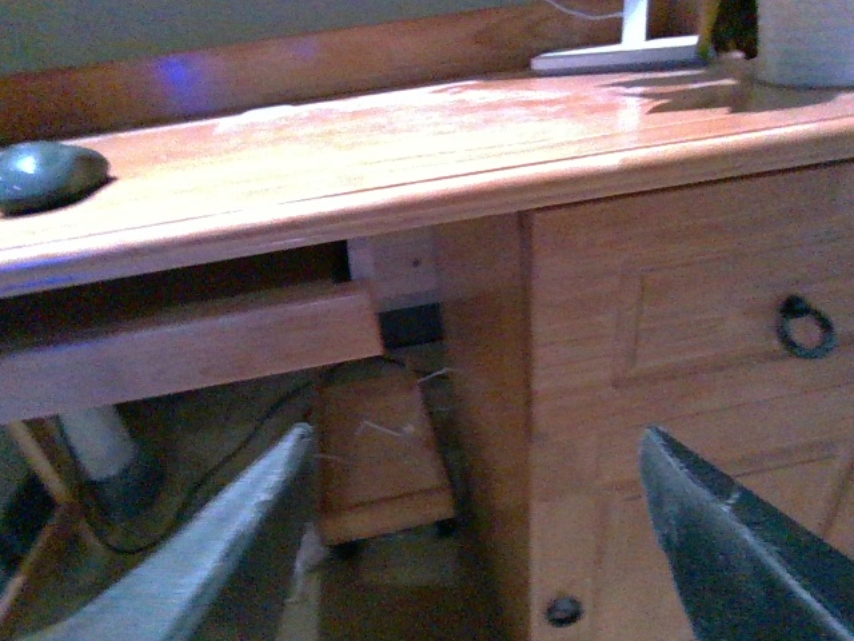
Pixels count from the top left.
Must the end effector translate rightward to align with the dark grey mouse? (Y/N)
N
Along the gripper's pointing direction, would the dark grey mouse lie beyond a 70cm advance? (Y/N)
N
